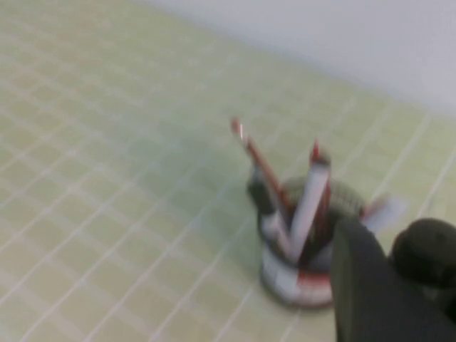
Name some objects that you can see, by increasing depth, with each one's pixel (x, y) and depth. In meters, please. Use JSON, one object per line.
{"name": "white marker", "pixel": [318, 177], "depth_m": 0.327}
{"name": "white marker", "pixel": [257, 174], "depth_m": 0.330}
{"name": "white marker", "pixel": [273, 227], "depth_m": 0.333}
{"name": "pen holder cup", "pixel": [298, 285], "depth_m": 0.363}

